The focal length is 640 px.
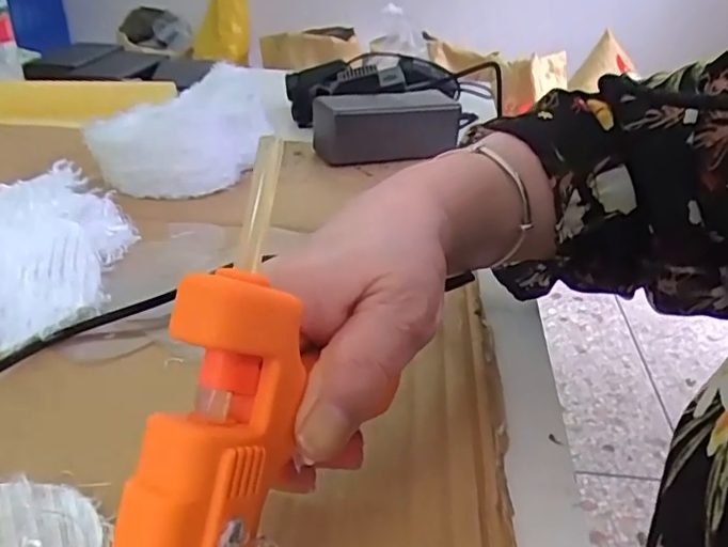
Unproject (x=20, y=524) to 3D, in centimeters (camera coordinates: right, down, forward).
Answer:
(-12.1, 8.8, 22.4)

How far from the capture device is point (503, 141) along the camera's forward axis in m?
0.302

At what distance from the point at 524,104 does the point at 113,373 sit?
2.326m

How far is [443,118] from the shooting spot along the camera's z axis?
58.9cm

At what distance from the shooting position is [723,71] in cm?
28.4

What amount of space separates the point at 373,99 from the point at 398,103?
0.079 ft

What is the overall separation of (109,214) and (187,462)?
1.014 feet

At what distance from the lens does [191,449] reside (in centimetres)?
15.0

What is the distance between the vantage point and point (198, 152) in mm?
500

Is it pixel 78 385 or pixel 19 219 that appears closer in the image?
pixel 78 385

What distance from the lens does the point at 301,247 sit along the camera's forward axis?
0.208 m

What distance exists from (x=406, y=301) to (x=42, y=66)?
2.842ft

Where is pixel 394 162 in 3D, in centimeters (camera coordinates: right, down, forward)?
(2.8, -10.2, 58.8)

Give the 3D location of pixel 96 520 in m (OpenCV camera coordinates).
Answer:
(-0.095, 0.087, 0.225)

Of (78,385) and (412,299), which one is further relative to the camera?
(78,385)

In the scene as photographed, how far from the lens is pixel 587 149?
314mm

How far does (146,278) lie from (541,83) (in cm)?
240.5

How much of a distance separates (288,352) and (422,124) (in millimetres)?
443

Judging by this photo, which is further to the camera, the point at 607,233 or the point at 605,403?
the point at 605,403

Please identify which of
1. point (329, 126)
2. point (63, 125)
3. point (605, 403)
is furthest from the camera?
point (605, 403)

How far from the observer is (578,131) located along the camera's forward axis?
31.9 centimetres

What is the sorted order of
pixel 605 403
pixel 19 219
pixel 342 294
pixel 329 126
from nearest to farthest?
pixel 342 294, pixel 19 219, pixel 329 126, pixel 605 403

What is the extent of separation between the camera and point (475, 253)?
0.291 metres
